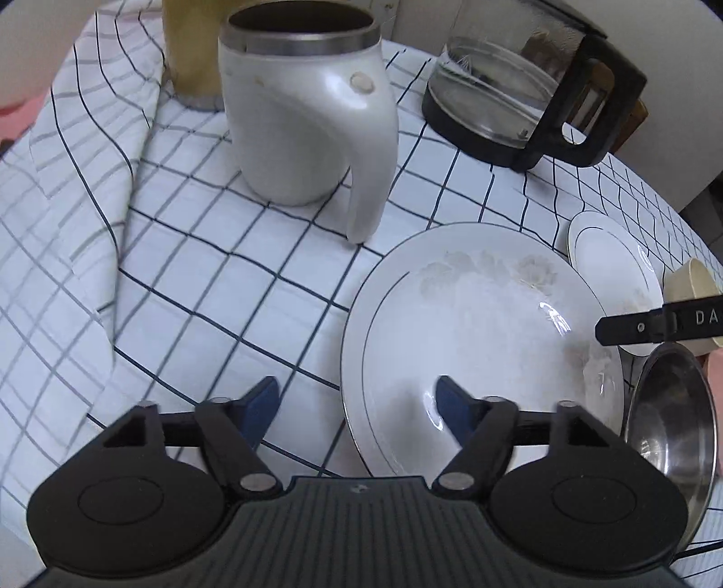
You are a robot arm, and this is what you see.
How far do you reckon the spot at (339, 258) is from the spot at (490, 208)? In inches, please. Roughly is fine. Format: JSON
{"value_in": 6}
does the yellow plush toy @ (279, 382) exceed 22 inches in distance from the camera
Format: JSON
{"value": null}
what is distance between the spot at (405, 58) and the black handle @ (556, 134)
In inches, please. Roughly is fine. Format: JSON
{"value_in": 10}
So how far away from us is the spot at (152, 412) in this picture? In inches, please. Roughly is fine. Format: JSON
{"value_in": 3}
